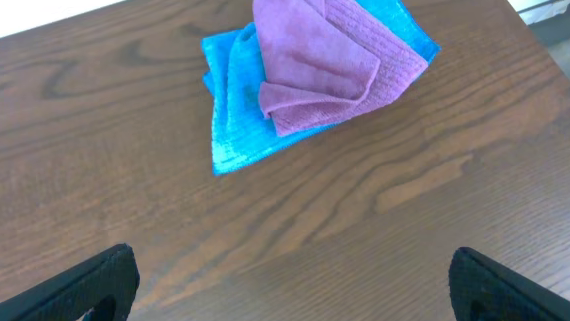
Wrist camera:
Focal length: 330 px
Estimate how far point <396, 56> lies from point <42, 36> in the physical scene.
approximately 40.7 centimetres
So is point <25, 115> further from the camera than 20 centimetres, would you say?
yes
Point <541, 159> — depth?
approximately 33.3 centimetres
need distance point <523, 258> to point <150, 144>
approximately 38.5 centimetres
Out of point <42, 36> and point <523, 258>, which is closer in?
point <523, 258>
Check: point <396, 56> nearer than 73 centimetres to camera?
yes
